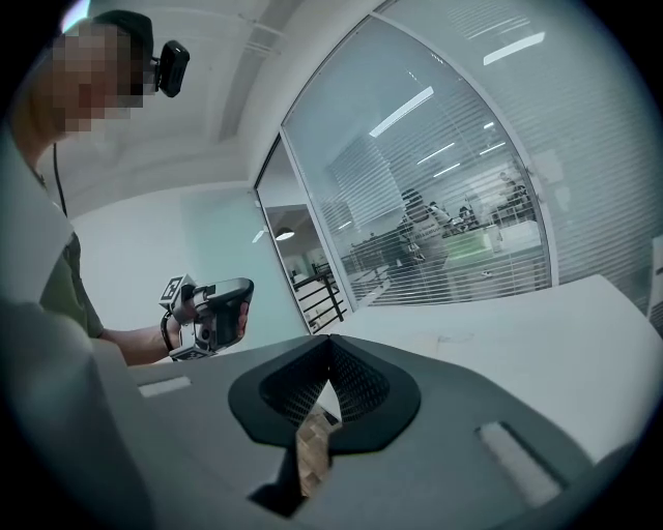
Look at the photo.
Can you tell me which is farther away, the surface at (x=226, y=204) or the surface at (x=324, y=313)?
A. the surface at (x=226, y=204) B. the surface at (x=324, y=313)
B.
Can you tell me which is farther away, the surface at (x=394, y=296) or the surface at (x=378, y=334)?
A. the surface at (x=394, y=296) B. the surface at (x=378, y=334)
A.
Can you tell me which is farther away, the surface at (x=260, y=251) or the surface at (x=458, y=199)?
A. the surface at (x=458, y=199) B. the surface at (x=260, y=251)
B.
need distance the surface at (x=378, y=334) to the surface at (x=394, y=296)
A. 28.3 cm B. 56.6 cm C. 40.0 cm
A.
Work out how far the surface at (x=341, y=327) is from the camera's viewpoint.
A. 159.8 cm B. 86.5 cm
B.
